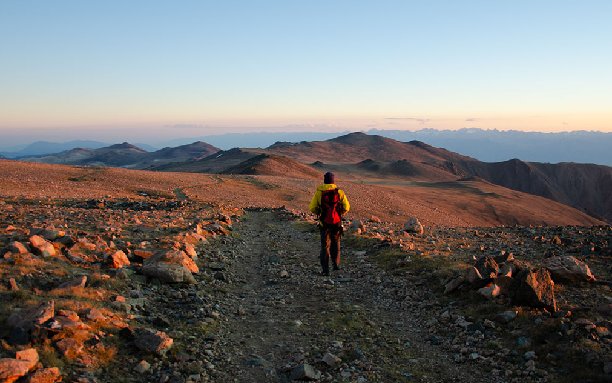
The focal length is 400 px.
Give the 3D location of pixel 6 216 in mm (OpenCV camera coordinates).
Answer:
(-11184, 940, 14099)

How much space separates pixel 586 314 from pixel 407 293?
364 centimetres

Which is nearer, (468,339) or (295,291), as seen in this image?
(468,339)

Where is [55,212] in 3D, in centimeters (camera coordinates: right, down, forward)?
(-1105, 93, 1685)

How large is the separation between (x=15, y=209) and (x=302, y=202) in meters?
28.1

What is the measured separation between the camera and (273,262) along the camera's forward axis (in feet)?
45.6

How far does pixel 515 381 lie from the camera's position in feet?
20.3

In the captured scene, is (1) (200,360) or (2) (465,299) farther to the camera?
(2) (465,299)

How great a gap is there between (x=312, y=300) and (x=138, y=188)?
33428 mm

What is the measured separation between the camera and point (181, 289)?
9364mm

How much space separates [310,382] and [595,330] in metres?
4.86

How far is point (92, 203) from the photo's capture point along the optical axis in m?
22.5

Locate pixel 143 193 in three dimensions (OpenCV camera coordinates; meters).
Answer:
(-15.38, 0.17, 36.65)

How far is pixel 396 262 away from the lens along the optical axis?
1282cm

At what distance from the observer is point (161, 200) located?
27978mm

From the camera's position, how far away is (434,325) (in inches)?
330

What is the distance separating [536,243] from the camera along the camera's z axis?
17.0m

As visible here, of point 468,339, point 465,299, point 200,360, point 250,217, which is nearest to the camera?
point 200,360

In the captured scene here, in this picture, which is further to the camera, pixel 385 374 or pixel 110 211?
pixel 110 211

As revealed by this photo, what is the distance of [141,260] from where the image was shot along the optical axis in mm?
10475

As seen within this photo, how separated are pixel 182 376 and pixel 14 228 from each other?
9077 millimetres

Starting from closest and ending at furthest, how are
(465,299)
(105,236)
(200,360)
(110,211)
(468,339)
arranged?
1. (200,360)
2. (468,339)
3. (465,299)
4. (105,236)
5. (110,211)

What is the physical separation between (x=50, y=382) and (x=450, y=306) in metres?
7.78
